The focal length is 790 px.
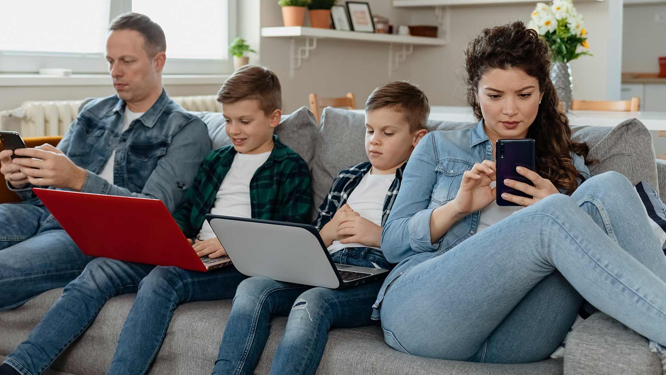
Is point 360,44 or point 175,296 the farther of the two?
point 360,44

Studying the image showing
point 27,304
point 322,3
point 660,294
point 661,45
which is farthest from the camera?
point 661,45

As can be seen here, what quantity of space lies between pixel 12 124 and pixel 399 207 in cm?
217

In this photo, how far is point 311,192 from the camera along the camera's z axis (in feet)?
6.83

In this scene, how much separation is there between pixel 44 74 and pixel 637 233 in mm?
2835

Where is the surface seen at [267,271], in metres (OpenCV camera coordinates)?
(-0.14, 0.18, 1.67)

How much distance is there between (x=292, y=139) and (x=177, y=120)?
34cm

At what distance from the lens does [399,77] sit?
5.73 m

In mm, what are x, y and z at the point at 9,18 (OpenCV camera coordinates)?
(-1359, -709, 3342)

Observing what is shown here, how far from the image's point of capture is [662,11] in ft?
19.1

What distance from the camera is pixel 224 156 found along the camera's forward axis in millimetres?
2130

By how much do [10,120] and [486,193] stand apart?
7.78 ft

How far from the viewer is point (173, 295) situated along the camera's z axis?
68.3 inches

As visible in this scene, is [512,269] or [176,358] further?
[176,358]

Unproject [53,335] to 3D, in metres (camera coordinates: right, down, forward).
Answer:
(-0.61, 0.32, 1.72)

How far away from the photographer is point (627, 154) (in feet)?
5.59

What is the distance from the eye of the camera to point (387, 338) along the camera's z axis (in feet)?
4.96

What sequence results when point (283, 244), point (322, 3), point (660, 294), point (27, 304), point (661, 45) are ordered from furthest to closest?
1. point (661, 45)
2. point (322, 3)
3. point (27, 304)
4. point (283, 244)
5. point (660, 294)

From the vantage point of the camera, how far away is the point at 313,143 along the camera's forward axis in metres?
2.19

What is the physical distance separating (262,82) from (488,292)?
964 mm

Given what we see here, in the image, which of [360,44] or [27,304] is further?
[360,44]

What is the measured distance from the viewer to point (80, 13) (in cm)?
366

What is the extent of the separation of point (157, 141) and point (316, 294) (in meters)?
0.86
